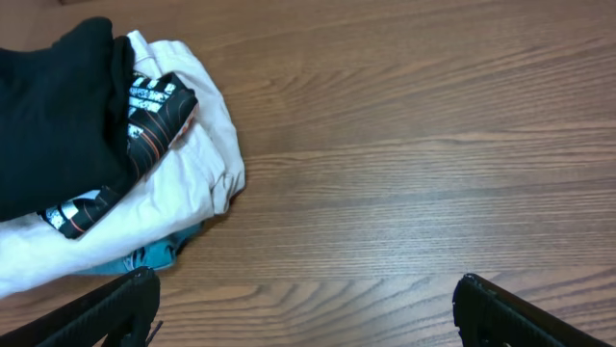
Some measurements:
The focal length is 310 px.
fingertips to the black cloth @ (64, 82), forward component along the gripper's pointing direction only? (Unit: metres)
Still 0.235 m.

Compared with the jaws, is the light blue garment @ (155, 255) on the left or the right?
Looks like left.

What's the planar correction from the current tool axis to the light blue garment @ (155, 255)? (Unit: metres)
The alignment correction needed for the light blue garment @ (155, 255) in gripper coordinates is 0.161 m to the left and 0.148 m down.

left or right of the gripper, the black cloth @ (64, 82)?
That's left.

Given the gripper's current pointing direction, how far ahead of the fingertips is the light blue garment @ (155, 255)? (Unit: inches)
The light blue garment @ (155, 255) is 7.3 in ahead.

